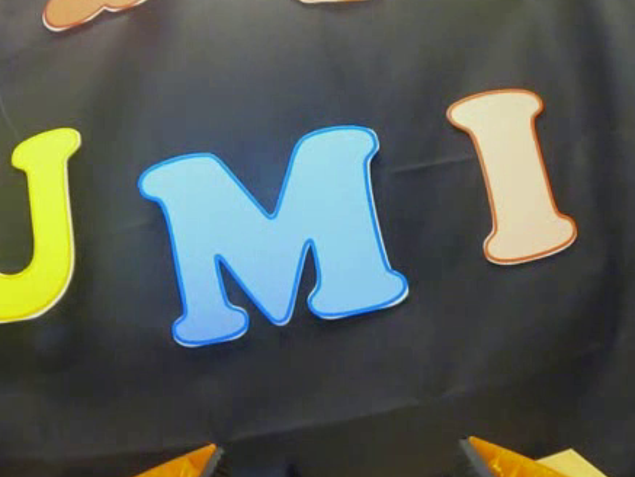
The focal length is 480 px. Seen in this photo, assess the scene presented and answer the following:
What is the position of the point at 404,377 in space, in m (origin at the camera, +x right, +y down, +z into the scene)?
(0.117, 0.210, 0.587)

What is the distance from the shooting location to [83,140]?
0.595 meters

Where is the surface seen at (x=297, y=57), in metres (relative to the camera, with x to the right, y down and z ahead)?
(-0.030, -0.291, 0.610)

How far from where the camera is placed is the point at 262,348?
0.587m

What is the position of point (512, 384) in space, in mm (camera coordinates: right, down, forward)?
(277, 234, 588)

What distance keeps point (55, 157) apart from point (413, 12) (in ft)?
1.916

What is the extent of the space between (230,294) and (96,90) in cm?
39.4

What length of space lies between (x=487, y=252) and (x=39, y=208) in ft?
2.081

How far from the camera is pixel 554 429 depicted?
58.4 cm

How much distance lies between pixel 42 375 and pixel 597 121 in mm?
948

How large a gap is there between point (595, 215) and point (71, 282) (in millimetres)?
765

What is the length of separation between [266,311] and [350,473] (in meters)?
0.292

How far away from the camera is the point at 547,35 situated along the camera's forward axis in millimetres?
616

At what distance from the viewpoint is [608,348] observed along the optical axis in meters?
0.590

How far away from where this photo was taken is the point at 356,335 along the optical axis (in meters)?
0.590

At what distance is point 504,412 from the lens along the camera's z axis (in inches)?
23.06

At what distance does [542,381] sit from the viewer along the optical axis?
58.8cm

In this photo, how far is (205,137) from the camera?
0.599 m
